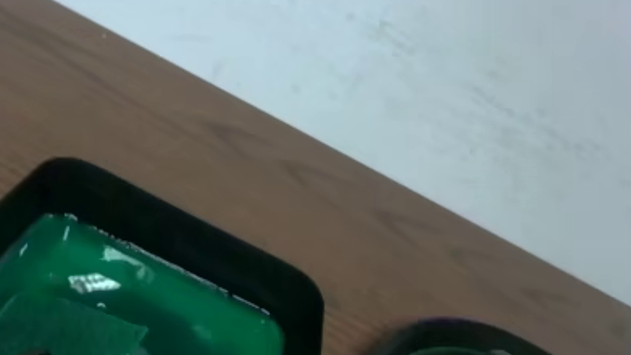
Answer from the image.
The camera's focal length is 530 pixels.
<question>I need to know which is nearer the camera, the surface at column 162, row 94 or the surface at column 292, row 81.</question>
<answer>surface at column 162, row 94</answer>
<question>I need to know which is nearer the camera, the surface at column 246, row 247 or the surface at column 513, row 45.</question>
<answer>surface at column 246, row 247</answer>
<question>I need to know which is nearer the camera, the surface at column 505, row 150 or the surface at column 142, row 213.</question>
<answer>surface at column 142, row 213</answer>
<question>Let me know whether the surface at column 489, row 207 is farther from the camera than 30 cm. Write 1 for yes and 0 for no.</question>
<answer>1</answer>
